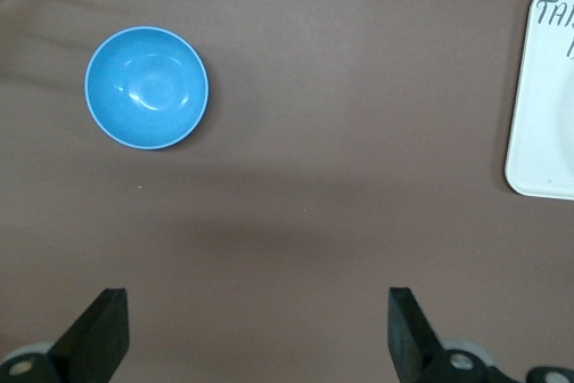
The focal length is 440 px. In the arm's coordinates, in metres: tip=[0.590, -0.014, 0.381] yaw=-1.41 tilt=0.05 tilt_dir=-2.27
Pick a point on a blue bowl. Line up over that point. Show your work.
Blue bowl: at (145, 74)
Going straight down, the gripper lands at: (269, 142)
Offset right in the picture ≈ -0.142 m
Offset up in the picture ≈ 0.085 m
Picture right, in the arm's axes = (cos(yaw), sin(yaw)) = (cos(-1.41), sin(-1.41)) = (0.160, -0.987)
Picture up, in the arm's axes = (-sin(yaw), cos(yaw)) = (0.987, 0.160)
Move = offset right · picture right + offset up · picture up = -0.142 · (0.160, -0.987) + 0.085 · (0.987, 0.160) = (0.061, 0.154) m
Target = tip + move = (0.590, -0.014) + (0.061, 0.154) = (0.651, 0.140) m
Length of the move = √(0.061² + 0.154²) = 0.166 m
Already lined up (within 0.02 m)? 0.166 ≥ 0.02, so no
